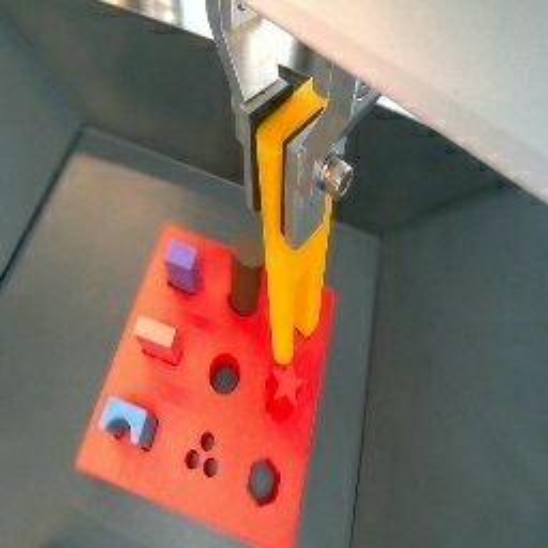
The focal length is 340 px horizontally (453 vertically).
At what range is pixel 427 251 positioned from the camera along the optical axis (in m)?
0.456

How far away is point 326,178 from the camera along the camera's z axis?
114mm

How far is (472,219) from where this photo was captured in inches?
16.89

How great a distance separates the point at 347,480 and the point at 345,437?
3.7 centimetres

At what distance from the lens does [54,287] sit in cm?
44.0

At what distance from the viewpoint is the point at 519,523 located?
0.292 m

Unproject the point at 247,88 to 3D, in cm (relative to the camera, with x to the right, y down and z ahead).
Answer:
(-0.8, -5.3, 12.6)

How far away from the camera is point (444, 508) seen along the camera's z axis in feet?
1.091

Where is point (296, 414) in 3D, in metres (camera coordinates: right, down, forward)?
(0.033, 0.119, 0.376)

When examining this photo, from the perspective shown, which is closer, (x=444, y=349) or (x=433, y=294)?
(x=444, y=349)

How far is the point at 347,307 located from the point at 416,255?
10.9 cm

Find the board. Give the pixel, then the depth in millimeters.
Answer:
(165,429), 355 millimeters

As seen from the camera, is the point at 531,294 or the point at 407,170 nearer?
the point at 531,294

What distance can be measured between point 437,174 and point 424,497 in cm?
29.5

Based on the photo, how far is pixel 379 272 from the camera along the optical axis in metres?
0.500

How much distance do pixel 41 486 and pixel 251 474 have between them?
0.234 m

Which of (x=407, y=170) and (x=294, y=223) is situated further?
(x=407, y=170)

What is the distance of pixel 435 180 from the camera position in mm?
443
